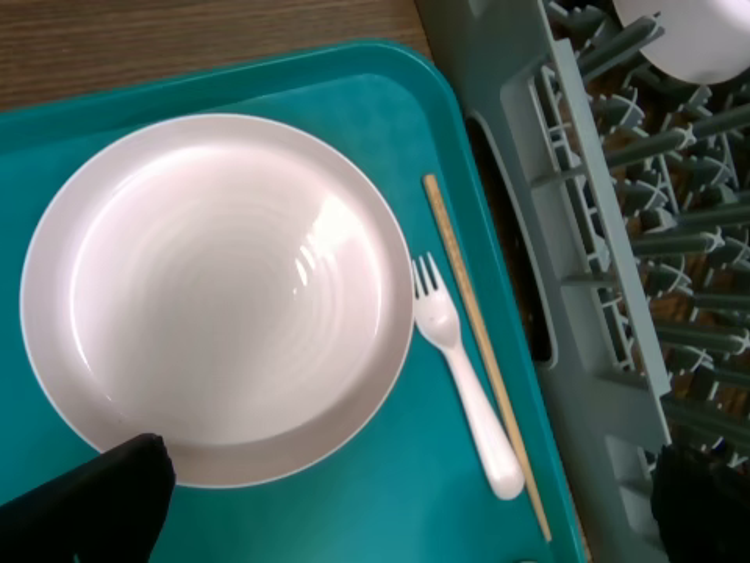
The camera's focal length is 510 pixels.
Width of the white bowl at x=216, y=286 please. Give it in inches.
roughly 7.2 inches
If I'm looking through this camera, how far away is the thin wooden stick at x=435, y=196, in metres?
0.292 metres.
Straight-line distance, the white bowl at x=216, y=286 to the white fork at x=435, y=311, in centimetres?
Around 11.9 centimetres.
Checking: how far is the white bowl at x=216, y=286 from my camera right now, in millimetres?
Roughly 265 millimetres.
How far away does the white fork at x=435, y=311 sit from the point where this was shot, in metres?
Its depth is about 0.292 metres.
